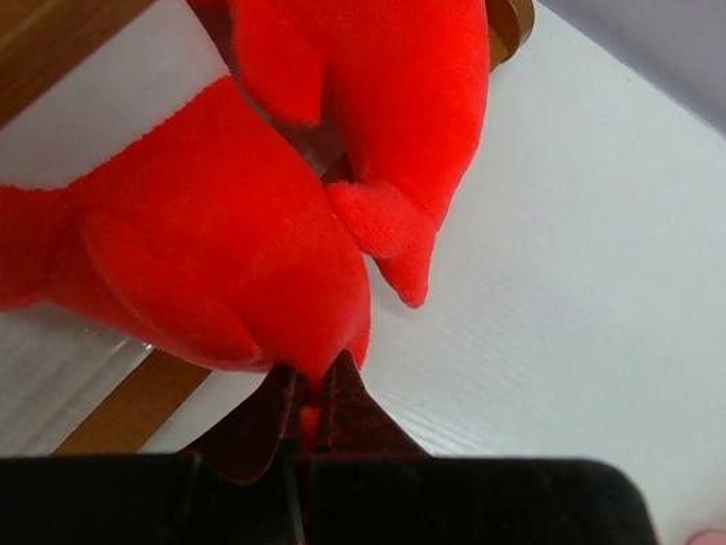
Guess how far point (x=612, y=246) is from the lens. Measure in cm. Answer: 26.2 cm
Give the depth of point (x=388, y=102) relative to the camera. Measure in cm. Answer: 15.2 cm
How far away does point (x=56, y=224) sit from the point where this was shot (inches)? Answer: 4.7 in
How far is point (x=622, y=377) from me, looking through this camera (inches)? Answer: 10.0 in
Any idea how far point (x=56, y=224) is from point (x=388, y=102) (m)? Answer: 0.092 m
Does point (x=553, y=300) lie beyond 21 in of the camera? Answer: nope
